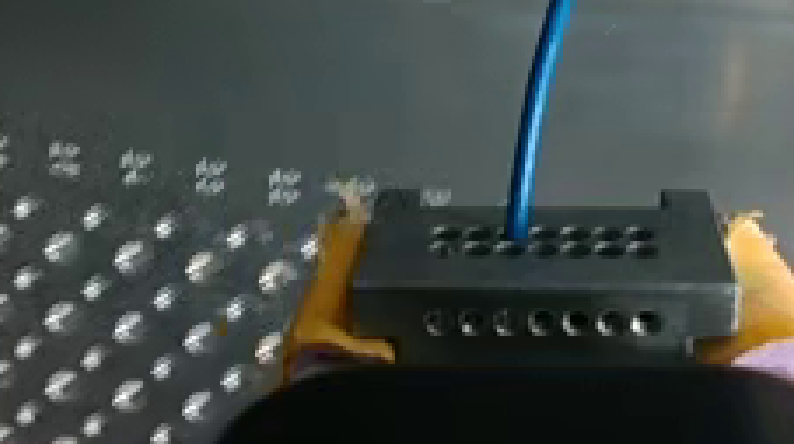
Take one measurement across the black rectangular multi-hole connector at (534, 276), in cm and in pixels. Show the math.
Real size: about 4.0 cm
Edges: (355, 276), (732, 276)
Apparent size = 732 - 355 = 377 px
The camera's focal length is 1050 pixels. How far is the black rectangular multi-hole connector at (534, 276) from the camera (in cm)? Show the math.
Depth = focal length * real size / apparent size = 1050 * 4.0 / 377 = 11.1 cm
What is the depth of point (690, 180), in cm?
25.3
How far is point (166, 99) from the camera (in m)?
0.270
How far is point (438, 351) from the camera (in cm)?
11.1
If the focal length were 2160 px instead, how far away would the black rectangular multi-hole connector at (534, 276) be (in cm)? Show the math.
Depth = focal length * real size / apparent size = 2160 * 4.0 / 377 = 22.9 cm
